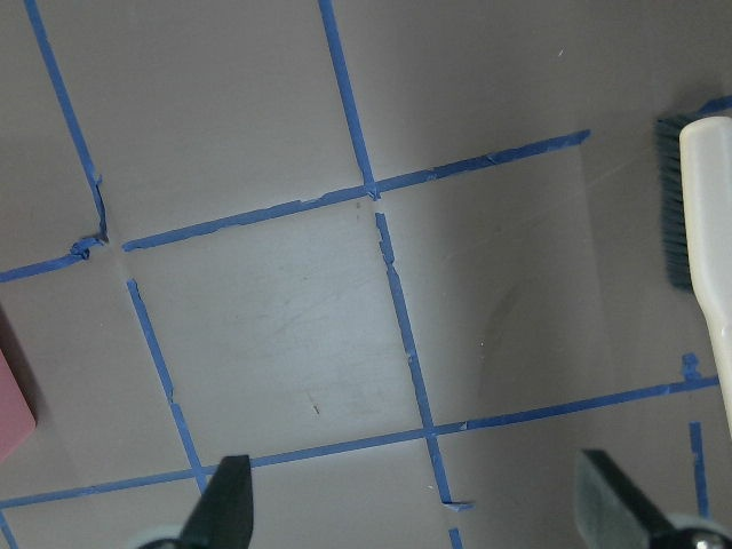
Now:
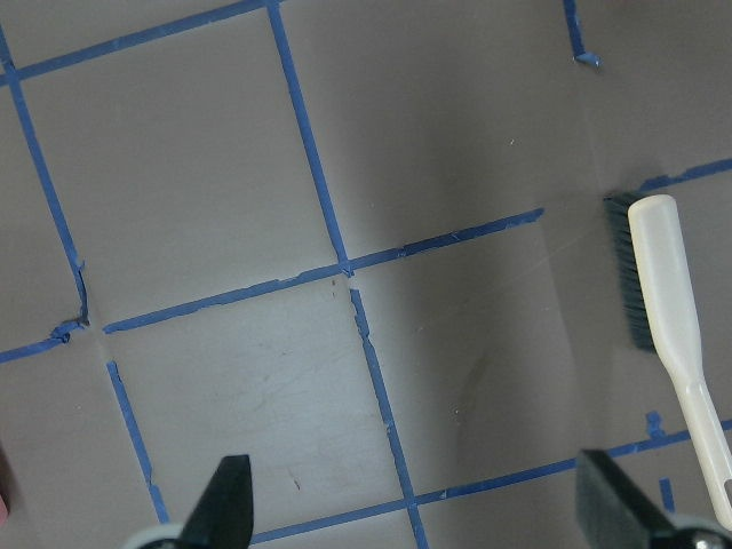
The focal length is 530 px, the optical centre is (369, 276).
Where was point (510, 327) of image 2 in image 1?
[544, 259]
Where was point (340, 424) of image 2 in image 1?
[361, 352]
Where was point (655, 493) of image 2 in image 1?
[683, 438]
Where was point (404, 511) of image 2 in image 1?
[422, 441]
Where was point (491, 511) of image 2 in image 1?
[511, 445]
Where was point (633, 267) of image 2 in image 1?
[678, 197]
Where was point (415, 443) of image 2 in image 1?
[437, 374]
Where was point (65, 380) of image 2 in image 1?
[86, 297]
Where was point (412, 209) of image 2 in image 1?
[445, 128]
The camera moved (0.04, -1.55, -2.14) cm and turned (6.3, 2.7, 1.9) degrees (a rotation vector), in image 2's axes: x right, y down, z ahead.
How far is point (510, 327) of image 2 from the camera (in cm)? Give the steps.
Same point in image 1: (544, 259)
Lens distortion: small
Without the rotation = (544, 259) rotated by (-6.3, -2.7, -1.9) degrees = (517, 312)
Parallax in y = 312 − 327 = -15 px
Pixels from centre = 312 − 276 = 36 px
Depth = (focal length × move down − pixels from centre × move ahead) ÷ parallax = (530 × (-1.55) − 36 × (-2.14)) ÷ (-15) = (-821.5 − (-77.04)) ÷ (-15) = -744.46 ÷ (-15) = 49.6 cm
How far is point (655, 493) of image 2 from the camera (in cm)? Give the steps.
Same point in image 1: (683, 438)
Lens distortion: small
Without the rotation = (683, 438) rotated by (-6.3, -2.7, -1.9) degrees = (668, 488)
Parallax in x = 668 − 655 = 13 px
Pixels from centre = 668 − 369 = 299 px
Depth = (focal length × move right − pixels from centre × move ahead) ÷ parallax = (530 × 0.04 − 299 × (-2.14)) ÷ 13 = (21.2 − (-639.86)) ÷ 13 = 661.06 ÷ 13 = 50.9 cm
